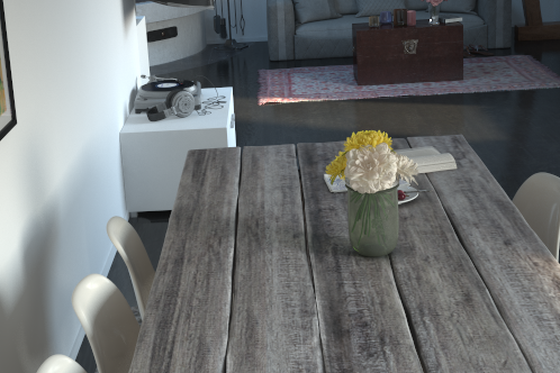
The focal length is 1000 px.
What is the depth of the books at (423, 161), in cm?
374.1
